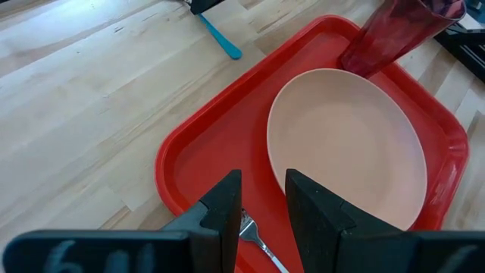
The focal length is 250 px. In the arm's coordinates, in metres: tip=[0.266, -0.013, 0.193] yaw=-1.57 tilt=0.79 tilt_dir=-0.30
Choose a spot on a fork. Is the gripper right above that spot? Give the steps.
Fork: pixel (248, 231)
Where the gripper would land: (205, 219)
Error right in the picture ≈ 0.052 m
Error up in the picture ≈ -0.013 m
Picture right, in the arm's axes = (cos(yaw), sin(yaw)) = (cos(-1.57), sin(-1.57)) = (0.001, -1.000)
Picture up, in the arm's axes = (-sin(yaw), cos(yaw)) = (1.000, 0.001)
Move = error right * picture right + error up * picture up = 0.052 * (0.001, -1.000) + (-0.013) * (1.000, 0.001) = (-0.013, -0.052) m
Target = tip + move = (0.266, -0.013) + (-0.013, -0.052) = (0.253, -0.065) m
Distance to move = sqrt((-0.013)^2 + (-0.052)^2) = 0.054 m
Lined up (within 0.02 m)? 0.054 >= 0.02, so no
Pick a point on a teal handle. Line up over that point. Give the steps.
Teal handle: pixel (233, 51)
Where the gripper would land: (205, 219)
Error right in the picture ≈ 0.027 m
Error up in the picture ≈ 0.252 m
Picture right, in the arm's axes = (cos(yaw), sin(yaw)) = (cos(-1.57), sin(-1.57)) = (0.001, -1.000)
Picture up, in the arm's axes = (-sin(yaw), cos(yaw)) = (1.000, 0.001)
Move = error right * picture right + error up * picture up = 0.027 * (0.001, -1.000) + 0.252 * (1.000, 0.001) = (0.252, -0.027) m
Target = tip + move = (0.266, -0.013) + (0.252, -0.027) = (0.518, -0.040) m
Distance to move = sqrt(0.252^2 + (-0.027)^2) = 0.253 m
Lined up to begin with (within 0.02 m)? 0.253 >= 0.02, so no
